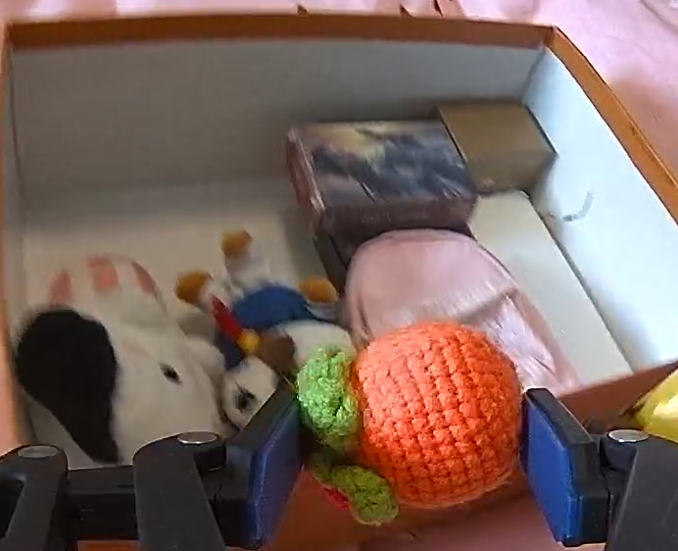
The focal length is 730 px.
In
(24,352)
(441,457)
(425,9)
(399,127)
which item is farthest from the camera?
(425,9)

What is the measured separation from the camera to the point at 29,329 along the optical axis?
226mm

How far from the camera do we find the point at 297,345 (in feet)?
0.913

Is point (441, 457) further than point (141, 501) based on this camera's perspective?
Yes

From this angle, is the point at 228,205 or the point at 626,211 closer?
the point at 626,211

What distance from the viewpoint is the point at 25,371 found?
22.2 cm

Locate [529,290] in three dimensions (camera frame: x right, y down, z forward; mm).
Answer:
(99, 8, 372)

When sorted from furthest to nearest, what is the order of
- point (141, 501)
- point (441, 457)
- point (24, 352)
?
point (24, 352), point (441, 457), point (141, 501)

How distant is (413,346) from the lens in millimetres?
142

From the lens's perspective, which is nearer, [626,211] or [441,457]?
[441,457]

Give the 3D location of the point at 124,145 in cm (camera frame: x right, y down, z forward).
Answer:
(-11.2, -6.6, 36.5)

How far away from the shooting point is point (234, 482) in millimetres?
104

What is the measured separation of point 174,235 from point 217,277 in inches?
1.36

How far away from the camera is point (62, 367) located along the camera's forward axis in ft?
0.747

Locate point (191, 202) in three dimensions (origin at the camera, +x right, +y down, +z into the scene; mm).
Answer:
(-81, -39, 395)

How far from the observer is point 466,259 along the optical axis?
341 mm

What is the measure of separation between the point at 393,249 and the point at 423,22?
121 mm

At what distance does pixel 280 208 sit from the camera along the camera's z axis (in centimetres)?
40.8

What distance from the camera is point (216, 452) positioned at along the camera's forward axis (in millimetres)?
107

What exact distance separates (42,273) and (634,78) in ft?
1.211

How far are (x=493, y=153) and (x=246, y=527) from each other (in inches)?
12.71
